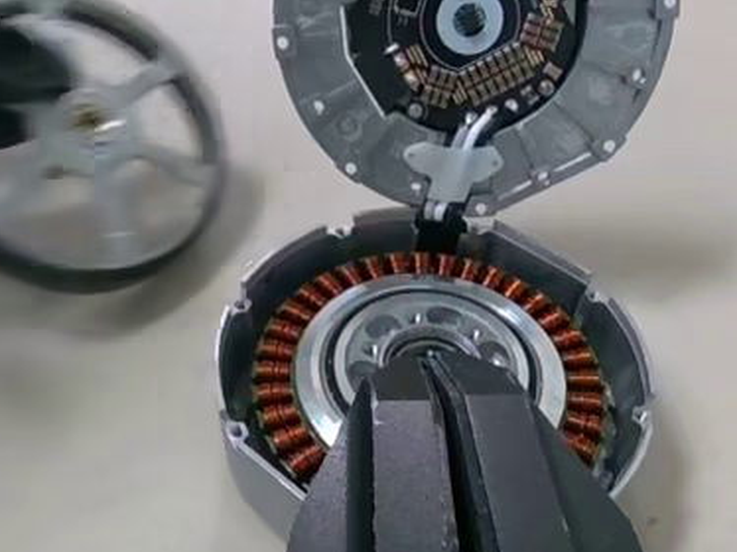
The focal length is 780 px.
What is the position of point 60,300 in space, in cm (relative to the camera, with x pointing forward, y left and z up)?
(20.0, 8.1, -0.6)

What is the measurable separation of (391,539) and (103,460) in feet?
0.417

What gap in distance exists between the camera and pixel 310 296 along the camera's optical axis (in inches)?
6.92

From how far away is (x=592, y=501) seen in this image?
0.071m

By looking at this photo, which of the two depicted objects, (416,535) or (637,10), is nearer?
(416,535)

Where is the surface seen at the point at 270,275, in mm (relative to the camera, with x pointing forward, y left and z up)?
(176, 22, 0)

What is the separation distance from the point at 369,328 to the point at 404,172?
4.0cm

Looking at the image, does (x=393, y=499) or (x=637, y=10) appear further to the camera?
(x=637, y=10)

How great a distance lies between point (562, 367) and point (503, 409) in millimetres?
91

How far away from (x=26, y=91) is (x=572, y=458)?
151 mm

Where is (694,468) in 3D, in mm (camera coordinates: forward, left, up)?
(182, -76, -45)

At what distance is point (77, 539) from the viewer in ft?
0.530

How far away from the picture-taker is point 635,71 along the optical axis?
0.175 meters

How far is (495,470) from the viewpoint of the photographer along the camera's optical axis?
0.072m

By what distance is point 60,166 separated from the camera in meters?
0.190

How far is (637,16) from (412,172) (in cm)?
5.9

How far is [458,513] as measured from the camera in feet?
0.231

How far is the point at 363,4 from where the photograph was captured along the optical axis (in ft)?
0.565

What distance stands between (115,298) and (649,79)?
0.461 ft

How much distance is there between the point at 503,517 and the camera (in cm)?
6.7

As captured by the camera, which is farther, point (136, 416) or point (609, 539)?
point (136, 416)
